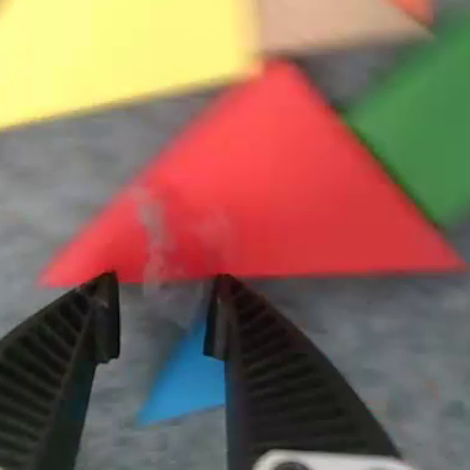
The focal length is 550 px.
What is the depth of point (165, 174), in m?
0.118
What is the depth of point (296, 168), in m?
0.117
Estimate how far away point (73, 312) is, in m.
0.108
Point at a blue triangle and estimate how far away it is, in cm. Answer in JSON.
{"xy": [190, 384], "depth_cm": 13.1}
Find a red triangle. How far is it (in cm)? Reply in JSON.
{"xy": [269, 188], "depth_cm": 11.8}
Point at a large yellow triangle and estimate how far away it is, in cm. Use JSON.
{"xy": [114, 6], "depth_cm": 10.4}
